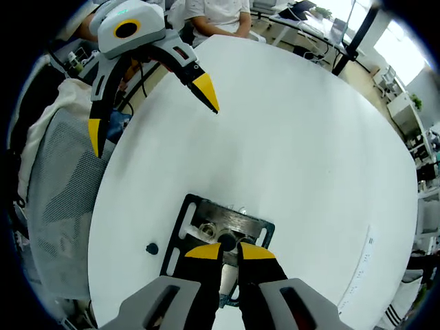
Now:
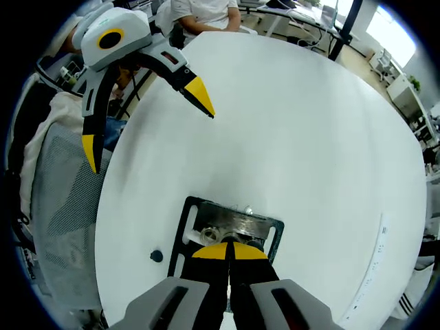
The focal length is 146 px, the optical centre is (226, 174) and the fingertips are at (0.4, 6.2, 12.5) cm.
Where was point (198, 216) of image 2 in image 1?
[196, 212]
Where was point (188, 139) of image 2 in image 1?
[190, 137]
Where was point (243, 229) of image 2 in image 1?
[237, 227]
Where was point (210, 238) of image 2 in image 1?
[206, 233]
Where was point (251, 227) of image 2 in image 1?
[245, 226]
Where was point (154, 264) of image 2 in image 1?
[149, 257]
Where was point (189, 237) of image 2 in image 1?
[187, 231]
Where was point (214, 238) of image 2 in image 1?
[211, 233]
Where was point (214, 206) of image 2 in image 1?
[212, 204]
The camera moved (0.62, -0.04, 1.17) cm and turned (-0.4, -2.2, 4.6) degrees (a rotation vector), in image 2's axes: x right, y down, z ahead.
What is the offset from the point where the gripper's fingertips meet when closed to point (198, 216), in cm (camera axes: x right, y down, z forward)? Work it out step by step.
Match in image 1: (196, 212)
Lens distortion: small
Corrected for the turn = (196, 212) rotated by (0.4, 2.2, -4.6) degrees = (205, 213)
Disparity in x = 205 − 198 = 7 px, too small to triangulate
Depth by eye ≈ 14.8 cm
Right of the camera ≈ -3.0 cm
Down from the camera ≈ 4.4 cm
Offset = (right, down, depth) − fingertips = (-3.0, 4.4, 14.8) − (0.4, 6.2, 12.5) = (-3.4, -1.8, 2.3) cm
If I closed now, would that point be between the fingertips? no
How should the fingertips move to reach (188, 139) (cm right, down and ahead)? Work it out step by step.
Match in image 1: (190, 137)
Lens distortion: small
Corrected for the turn = (190, 137) rotated by (0.4, 2.2, -4.6) degrees = (193, 139)
Disparity in x = 193 − 188 = 5 px, too small to triangulate
Depth by eye ≈ 21.6 cm
Right of the camera ≈ -5.9 cm
Down from the camera ≈ -5.5 cm
Offset = (right, down, depth) − fingertips = (-5.9, -5.5, 21.6) − (0.4, 6.2, 12.5) = (-6.3, -11.7, 9.1) cm
If I closed now, would that point be between the fingertips? no
